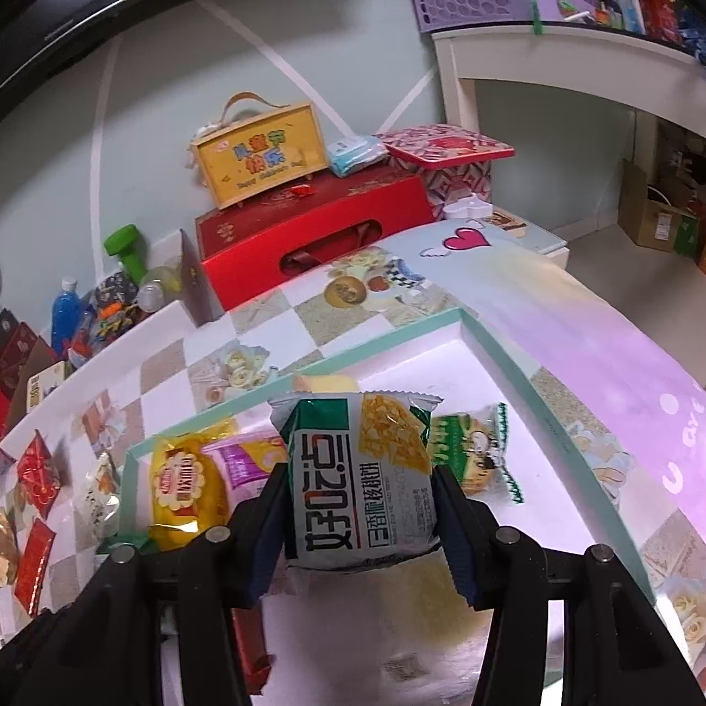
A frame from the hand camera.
- the green-and-grey snack packet near (x=358, y=484) physical width: 1.8 inches.
- camera-nearest of the small green-wrapped snack near (x=472, y=451) and the green-and-grey snack packet near (x=358, y=484): The green-and-grey snack packet.
